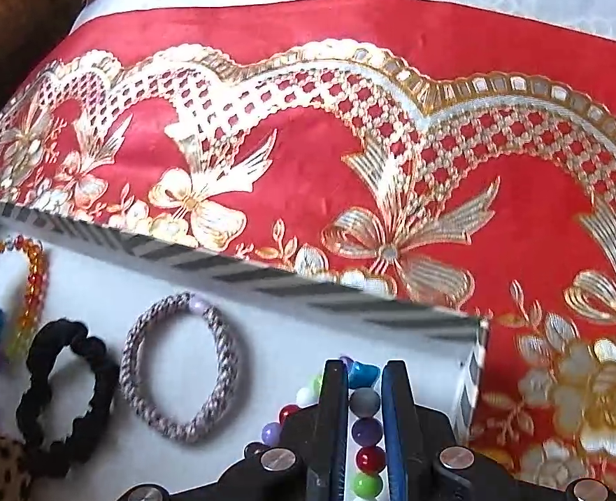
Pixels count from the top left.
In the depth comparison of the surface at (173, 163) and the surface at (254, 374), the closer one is the surface at (254, 374).
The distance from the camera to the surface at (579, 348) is 139mm.
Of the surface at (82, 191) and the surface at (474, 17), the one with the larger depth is the surface at (82, 191).
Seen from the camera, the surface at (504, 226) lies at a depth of 169mm.
